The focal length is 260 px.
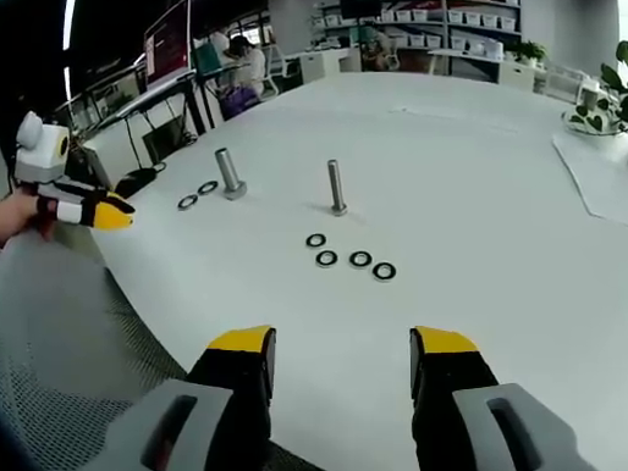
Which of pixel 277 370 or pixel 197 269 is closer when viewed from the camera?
pixel 277 370

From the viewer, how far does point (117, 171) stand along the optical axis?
157.1 centimetres

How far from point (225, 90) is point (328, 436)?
103.60 inches

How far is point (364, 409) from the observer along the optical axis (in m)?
0.134

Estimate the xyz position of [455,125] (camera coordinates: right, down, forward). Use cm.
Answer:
(27.1, -21.2, 41.2)

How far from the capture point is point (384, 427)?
122 mm

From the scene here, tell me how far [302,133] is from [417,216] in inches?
12.55

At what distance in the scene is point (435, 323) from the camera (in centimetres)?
16.6

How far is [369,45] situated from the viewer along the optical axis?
3148mm

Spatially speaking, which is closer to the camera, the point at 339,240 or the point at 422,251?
the point at 422,251

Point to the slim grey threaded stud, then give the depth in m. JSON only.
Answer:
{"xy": [336, 188], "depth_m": 0.257}

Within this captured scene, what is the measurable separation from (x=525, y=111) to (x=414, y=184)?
537mm

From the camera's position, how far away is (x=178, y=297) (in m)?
0.229

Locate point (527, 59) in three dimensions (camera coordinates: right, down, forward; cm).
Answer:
(238.4, -196.3, 161.4)

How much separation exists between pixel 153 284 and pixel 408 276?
26.3cm

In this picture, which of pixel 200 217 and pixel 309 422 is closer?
pixel 309 422

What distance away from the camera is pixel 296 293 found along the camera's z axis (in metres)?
0.212

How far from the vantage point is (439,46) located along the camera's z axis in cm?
335.9
